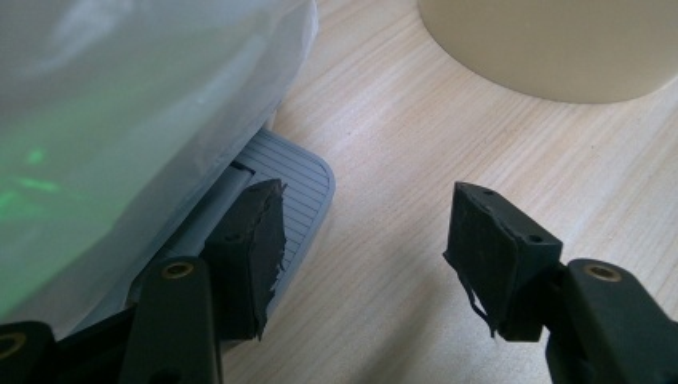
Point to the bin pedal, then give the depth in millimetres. (291, 180), 128 millimeters
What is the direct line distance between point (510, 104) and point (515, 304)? about 109 millimeters
